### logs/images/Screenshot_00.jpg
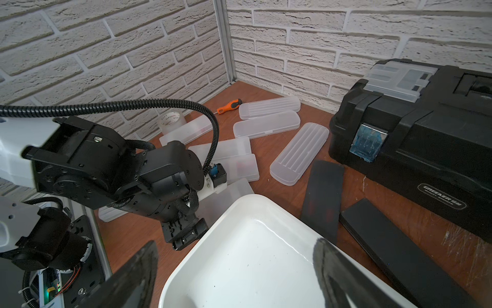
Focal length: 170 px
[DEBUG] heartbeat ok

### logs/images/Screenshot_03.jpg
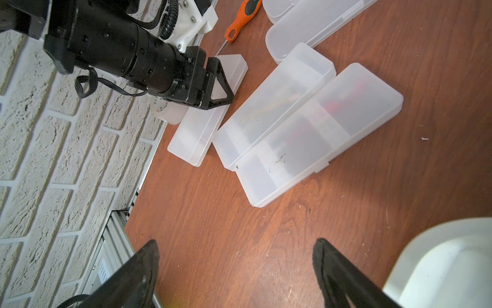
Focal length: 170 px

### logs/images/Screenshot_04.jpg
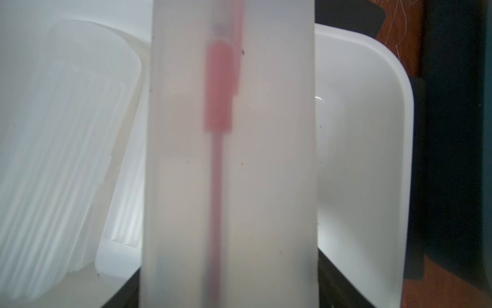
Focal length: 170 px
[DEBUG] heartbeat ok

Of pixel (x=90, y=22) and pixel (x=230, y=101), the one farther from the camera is pixel (x=90, y=22).
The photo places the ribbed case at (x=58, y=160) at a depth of 16.0 centimetres.
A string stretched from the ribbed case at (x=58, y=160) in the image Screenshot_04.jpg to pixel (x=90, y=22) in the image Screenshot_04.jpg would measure 12.1 centimetres.
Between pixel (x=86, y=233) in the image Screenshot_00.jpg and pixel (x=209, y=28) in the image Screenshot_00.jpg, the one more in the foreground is pixel (x=86, y=233) in the image Screenshot_00.jpg.
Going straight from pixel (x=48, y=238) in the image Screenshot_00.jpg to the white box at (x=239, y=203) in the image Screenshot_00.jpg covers 34.6 centimetres.
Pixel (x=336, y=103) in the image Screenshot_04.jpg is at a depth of 17.5 centimetres.
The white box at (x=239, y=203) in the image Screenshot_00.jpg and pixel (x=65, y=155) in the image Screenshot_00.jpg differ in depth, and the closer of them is pixel (x=65, y=155) in the image Screenshot_00.jpg.
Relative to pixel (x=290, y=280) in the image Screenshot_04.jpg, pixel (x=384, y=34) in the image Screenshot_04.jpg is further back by 14.1 centimetres.
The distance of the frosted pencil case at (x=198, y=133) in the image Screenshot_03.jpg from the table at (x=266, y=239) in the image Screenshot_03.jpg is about 19.9 centimetres.
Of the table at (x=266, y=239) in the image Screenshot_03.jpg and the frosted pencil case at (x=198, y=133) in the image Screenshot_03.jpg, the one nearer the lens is the table.
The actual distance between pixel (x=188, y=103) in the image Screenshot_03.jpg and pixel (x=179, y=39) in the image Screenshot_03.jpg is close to 8.1 centimetres.
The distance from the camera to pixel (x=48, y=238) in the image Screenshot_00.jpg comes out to 30.6 centimetres.
